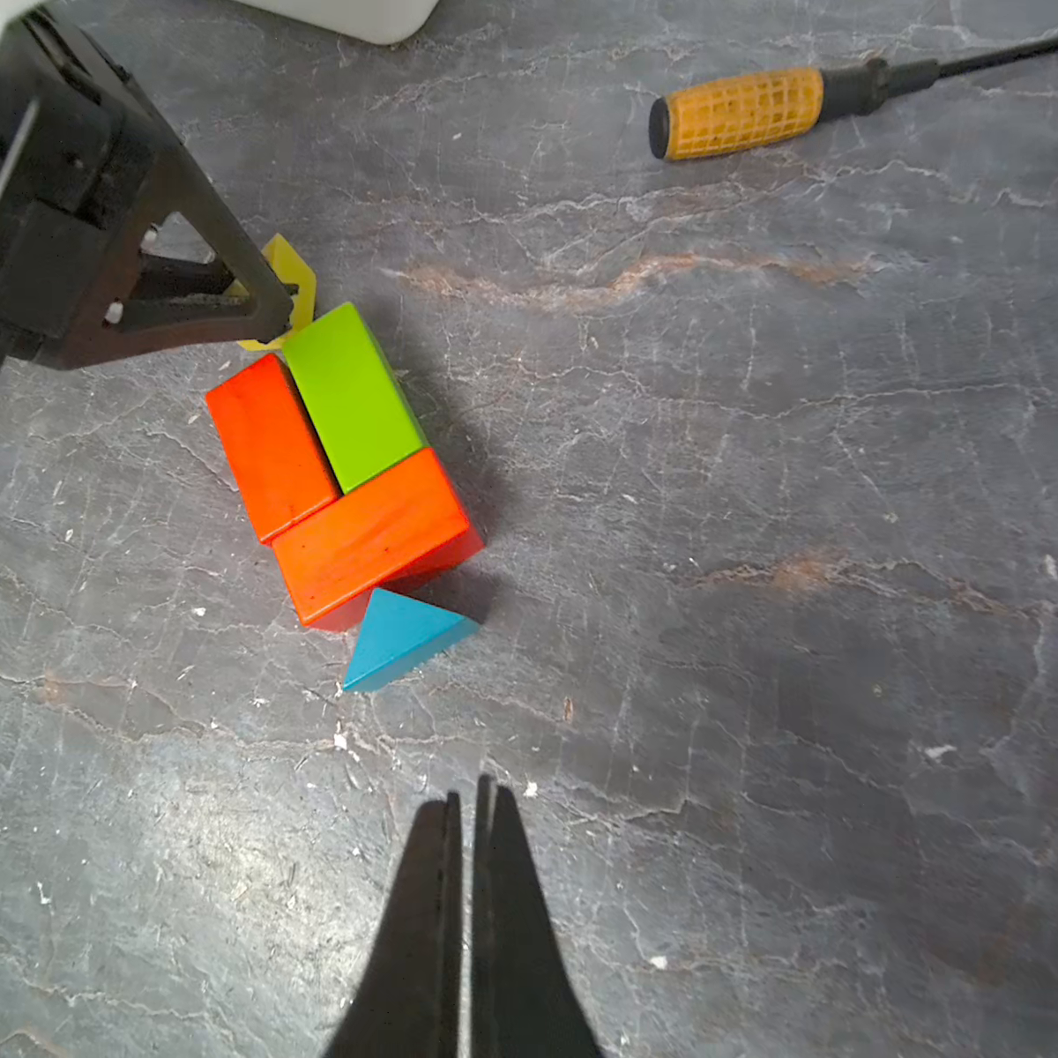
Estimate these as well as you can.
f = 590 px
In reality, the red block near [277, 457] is 3.1 cm wide.
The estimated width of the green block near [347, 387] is 3.1 cm.
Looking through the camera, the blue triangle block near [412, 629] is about 17.5 cm away.
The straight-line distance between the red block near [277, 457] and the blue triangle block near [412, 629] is 7.3 cm.
